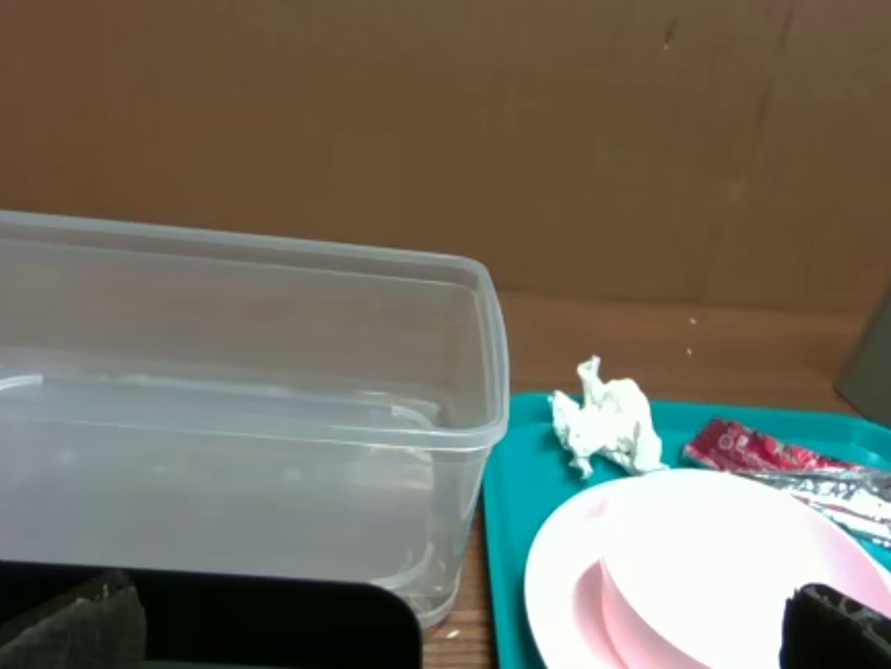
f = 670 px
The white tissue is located 31.5 cm from the end effector's fingertips.
